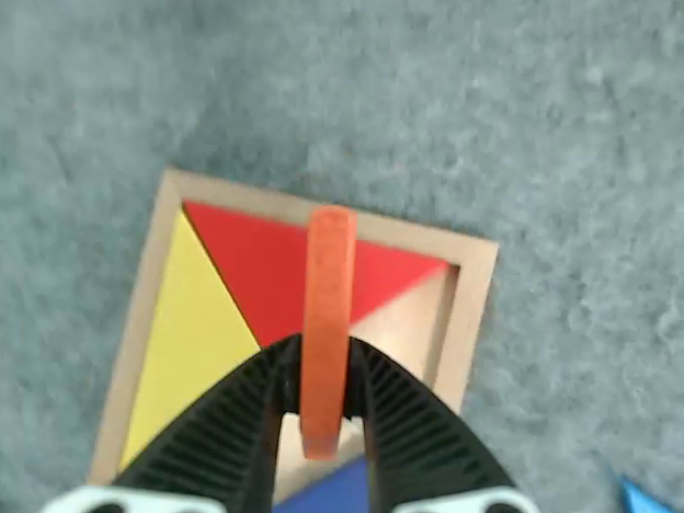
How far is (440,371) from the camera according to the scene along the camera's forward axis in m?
0.16

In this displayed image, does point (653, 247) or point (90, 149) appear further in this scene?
point (90, 149)

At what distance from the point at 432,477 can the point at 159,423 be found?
0.12m

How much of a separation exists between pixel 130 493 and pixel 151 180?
0.471 feet

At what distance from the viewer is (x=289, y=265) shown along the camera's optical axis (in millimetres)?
170

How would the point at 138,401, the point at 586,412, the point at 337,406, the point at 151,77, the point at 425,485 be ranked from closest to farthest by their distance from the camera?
the point at 425,485 → the point at 337,406 → the point at 586,412 → the point at 138,401 → the point at 151,77

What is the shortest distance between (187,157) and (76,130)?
0.169 feet

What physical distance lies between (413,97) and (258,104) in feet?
0.19

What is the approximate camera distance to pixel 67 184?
0.20 meters

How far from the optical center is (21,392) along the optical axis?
0.20 meters

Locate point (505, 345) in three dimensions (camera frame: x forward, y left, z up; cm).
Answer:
(16.2, -5.4, -2.9)

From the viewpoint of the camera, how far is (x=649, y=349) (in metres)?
0.15

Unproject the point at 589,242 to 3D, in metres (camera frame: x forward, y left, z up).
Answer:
(0.159, -0.080, 0.004)

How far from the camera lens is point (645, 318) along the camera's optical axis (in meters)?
0.15

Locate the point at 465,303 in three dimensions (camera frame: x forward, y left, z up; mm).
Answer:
(159, -40, -15)

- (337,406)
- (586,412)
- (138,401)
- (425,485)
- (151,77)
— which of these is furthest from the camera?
(151,77)

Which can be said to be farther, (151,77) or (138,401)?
(151,77)

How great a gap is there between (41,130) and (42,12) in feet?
0.17

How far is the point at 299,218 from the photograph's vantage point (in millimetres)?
174

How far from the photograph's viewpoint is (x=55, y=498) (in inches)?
7.53

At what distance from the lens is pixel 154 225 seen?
18.3 cm

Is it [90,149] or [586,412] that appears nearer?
[586,412]
